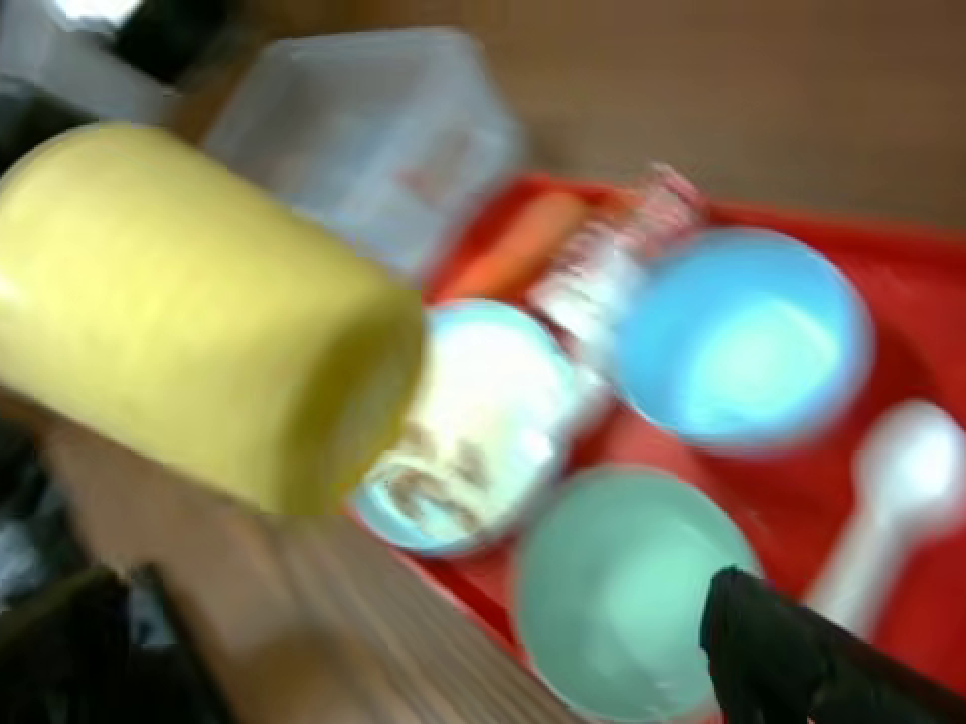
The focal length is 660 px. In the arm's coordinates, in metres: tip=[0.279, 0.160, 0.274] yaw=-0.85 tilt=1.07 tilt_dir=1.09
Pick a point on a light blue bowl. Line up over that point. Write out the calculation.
Light blue bowl: at (745, 330)
Spot straight below the gripper: (760, 697)
Offset right in the picture ≈ 0.037 m, ignoring height (the point only appears left of the landing spot because of the viewpoint)
Offset up in the picture ≈ 0.188 m
Picture right, in the arm's axes = (cos(yaw), sin(yaw)) = (cos(-0.85), sin(-0.85)) = (0.660, -0.751)
Picture up, in the arm's axes = (-sin(yaw), cos(yaw)) = (0.751, 0.660)
Move = offset right * picture right + offset up * picture up = 0.037 * (0.660, -0.751) + 0.188 * (0.751, 0.660) = (0.166, 0.096) m
Target = tip + move = (0.279, 0.160) + (0.166, 0.096) = (0.445, 0.256) m
Distance to move = sqrt(0.166^2 + 0.096^2) = 0.192 m
Lined up before moving (within 0.02 m)? 0.192 >= 0.02, so no
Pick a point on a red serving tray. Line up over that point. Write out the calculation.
Red serving tray: at (964, 294)
Spot straight below the gripper: (760, 697)
Offset right in the picture ≈ 0.135 m
Offset up in the picture ≈ 0.174 m
Picture right, in the arm's axes = (cos(yaw), sin(yaw)) = (cos(-0.85), sin(-0.85)) = (0.660, -0.751)
Picture up, in the arm's axes = (-sin(yaw), cos(yaw)) = (0.751, 0.660)
Move = offset right * picture right + offset up * picture up = 0.135 * (0.660, -0.751) + 0.174 * (0.751, 0.660) = (0.220, 0.013) m
Target = tip + move = (0.279, 0.160) + (0.220, 0.013) = (0.499, 0.173) m
Distance to move = sqrt(0.220^2 + 0.013^2) = 0.220 m
Lined up before moving (within 0.02 m)? 0.220 >= 0.02, so no
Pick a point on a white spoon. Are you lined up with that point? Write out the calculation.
White spoon: at (918, 473)
Spot straight below the gripper: (760, 697)
Offset right in the picture ≈ 0.089 m
Offset up in the picture ≈ 0.087 m
Picture right, in the arm's axes = (cos(yaw), sin(yaw)) = (cos(-0.85), sin(-0.85)) = (0.660, -0.751)
Picture up, in the arm's axes = (-sin(yaw), cos(yaw)) = (0.751, 0.660)
Move = offset right * picture right + offset up * picture up = 0.089 * (0.660, -0.751) + 0.087 * (0.751, 0.660) = (0.124, -0.009) m
Target = tip + move = (0.279, 0.160) + (0.124, -0.009) = (0.403, 0.151) m
Distance to move = sqrt(0.124^2 + (-0.009)^2) = 0.124 m
Lined up (within 0.02 m)? 0.124 >= 0.02, so no
